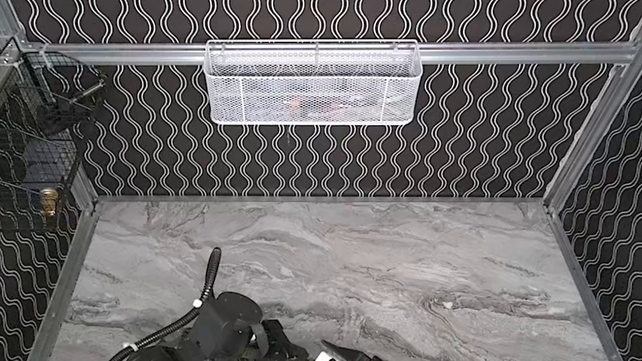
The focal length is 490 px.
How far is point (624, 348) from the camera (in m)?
0.994
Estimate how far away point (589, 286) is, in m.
1.119
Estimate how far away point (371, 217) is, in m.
1.184
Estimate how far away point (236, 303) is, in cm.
56.1
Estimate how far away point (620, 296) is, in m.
1.004
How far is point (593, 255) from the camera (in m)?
1.092
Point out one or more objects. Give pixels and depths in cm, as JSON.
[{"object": "brass object in black basket", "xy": [48, 194], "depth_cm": 82.3}, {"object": "red item in white basket", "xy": [297, 102], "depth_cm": 97.1}]
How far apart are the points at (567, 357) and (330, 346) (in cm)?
55.9
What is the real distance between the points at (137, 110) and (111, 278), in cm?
37.4
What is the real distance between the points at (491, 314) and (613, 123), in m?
0.485
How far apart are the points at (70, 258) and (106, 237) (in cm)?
10.8
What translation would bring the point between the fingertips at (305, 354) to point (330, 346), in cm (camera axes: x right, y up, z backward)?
3.5, 1.8, 2.6
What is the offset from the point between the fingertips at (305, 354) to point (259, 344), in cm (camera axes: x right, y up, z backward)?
-6.3, 3.1, 8.3
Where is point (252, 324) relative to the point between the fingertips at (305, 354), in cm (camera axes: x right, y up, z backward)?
-6.3, 7.2, 18.0
